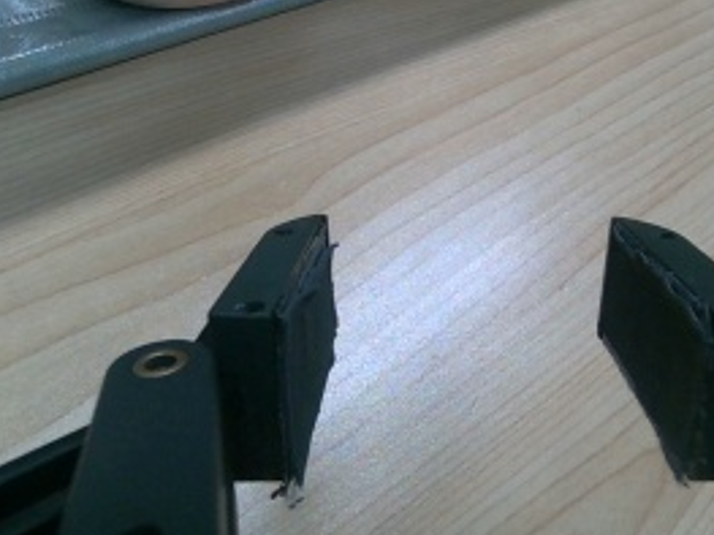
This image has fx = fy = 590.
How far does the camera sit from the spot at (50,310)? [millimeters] 158 mm from the camera.
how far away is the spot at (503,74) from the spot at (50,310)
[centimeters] Around 17.4 cm, point to point.
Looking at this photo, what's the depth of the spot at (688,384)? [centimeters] Depth: 7.6 cm.
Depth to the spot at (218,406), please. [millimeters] About 71 mm.
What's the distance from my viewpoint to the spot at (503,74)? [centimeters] 22.7 cm or so.
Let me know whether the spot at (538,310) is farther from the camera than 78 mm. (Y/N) Y
